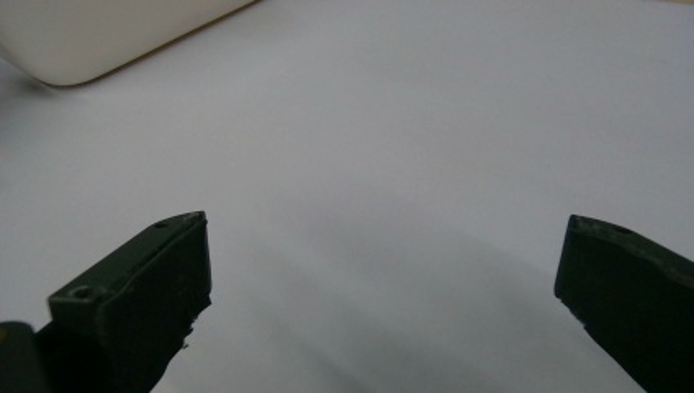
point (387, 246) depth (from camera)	155 mm
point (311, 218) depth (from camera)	170 mm
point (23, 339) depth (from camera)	51 mm
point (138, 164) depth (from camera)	210 mm
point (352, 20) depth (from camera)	318 mm
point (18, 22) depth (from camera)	237 mm
